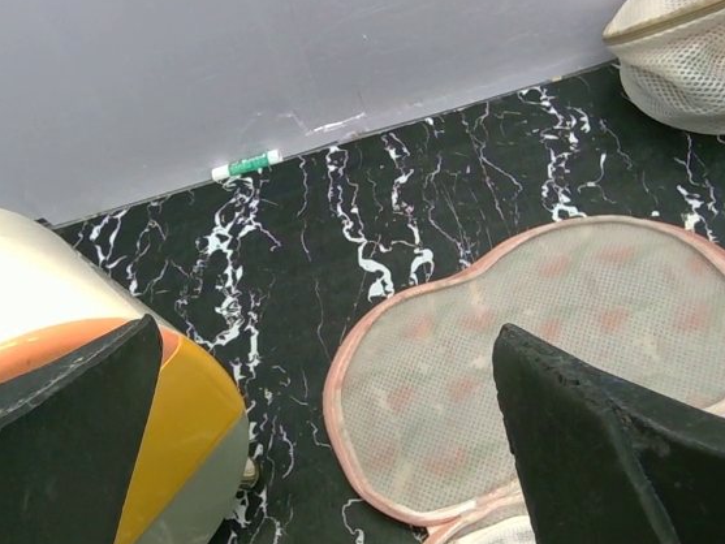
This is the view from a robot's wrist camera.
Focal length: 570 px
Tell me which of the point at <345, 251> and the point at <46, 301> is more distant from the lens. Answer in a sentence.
Of the two, the point at <345, 251> and the point at <46, 301>, the farther is the point at <345, 251>.
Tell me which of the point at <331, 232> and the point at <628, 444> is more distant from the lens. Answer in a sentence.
Of the two, the point at <331, 232> and the point at <628, 444>, the farther is the point at <331, 232>.
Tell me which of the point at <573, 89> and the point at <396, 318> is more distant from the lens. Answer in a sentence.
Of the two, the point at <573, 89> and the point at <396, 318>, the farther is the point at <573, 89>.
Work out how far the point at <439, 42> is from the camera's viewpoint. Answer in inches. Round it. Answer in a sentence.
The camera sees the point at <439, 42> at a depth of 22 inches.
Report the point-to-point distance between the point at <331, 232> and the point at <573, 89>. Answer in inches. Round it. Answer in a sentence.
The point at <331, 232> and the point at <573, 89> are 11 inches apart.
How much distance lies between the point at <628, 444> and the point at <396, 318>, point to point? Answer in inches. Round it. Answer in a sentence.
The actual distance between the point at <628, 444> and the point at <396, 318> is close to 15 inches.
